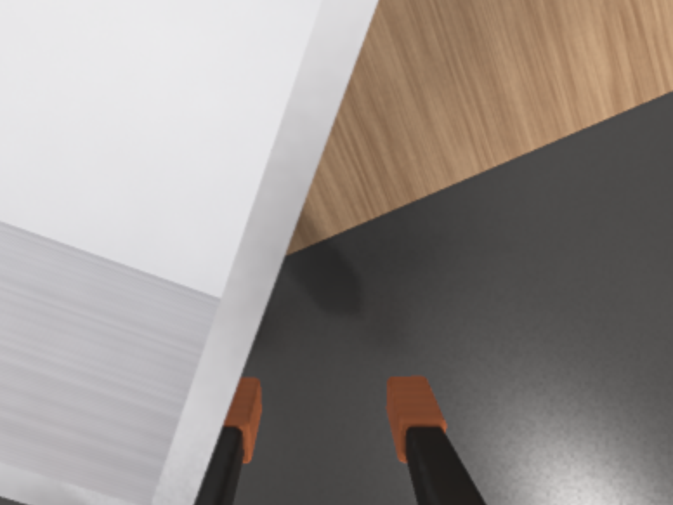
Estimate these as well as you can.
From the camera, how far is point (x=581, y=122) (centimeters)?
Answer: 9.6
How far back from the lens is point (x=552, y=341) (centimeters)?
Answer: 10.8
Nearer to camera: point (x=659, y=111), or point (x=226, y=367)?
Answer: point (x=226, y=367)
